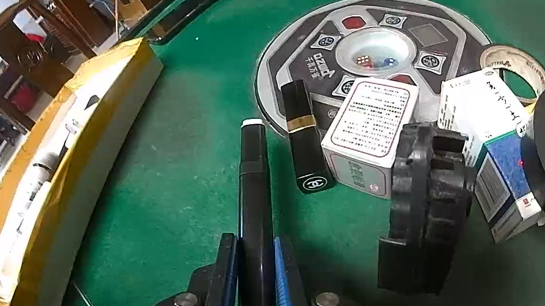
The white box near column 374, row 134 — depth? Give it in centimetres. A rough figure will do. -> 12
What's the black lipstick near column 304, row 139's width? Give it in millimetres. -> 17
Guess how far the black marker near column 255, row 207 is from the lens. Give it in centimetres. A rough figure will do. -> 13
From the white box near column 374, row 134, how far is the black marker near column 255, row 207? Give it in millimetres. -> 61
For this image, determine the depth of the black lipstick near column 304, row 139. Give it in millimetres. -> 160
